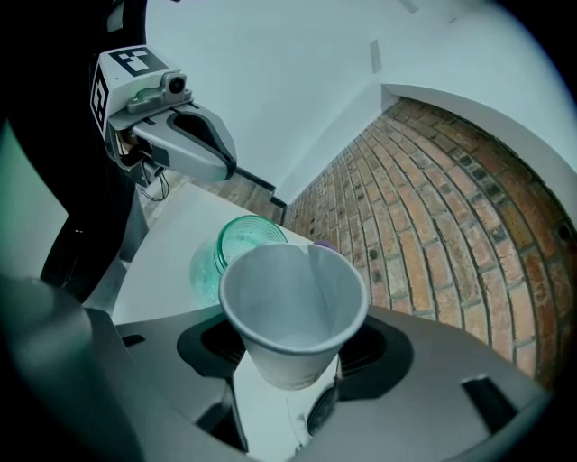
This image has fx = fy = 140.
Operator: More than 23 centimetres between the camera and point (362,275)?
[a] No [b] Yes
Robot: [b]
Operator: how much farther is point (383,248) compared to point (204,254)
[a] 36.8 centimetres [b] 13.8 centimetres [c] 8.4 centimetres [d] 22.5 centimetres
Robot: [d]
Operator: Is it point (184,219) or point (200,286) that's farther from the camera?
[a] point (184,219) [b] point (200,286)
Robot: [a]
